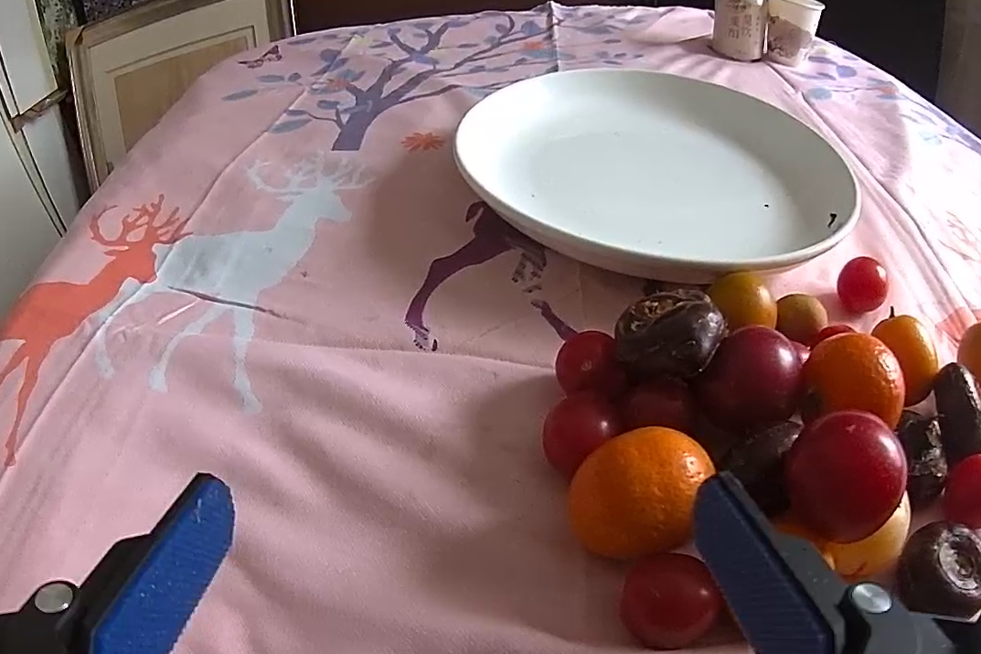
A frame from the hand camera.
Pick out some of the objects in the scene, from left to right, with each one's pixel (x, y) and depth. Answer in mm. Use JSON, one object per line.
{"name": "red cherry tomato", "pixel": [578, 424], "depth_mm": 190}
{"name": "red cherry tomato", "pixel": [585, 361], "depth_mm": 207}
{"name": "orange fruit", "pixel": [634, 497], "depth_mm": 149}
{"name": "white oval plate", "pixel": [660, 176], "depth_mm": 343}
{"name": "red cherry tomato", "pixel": [666, 402], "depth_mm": 186}
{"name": "red cherry tomato", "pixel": [669, 601], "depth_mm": 137}
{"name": "orange fruit", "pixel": [743, 299], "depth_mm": 217}
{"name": "orange fruit", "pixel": [800, 316], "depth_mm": 221}
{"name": "orange fruit", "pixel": [854, 370], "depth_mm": 159}
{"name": "red cherry tomato", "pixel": [862, 284], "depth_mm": 236}
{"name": "orange fruit", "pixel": [911, 342], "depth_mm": 186}

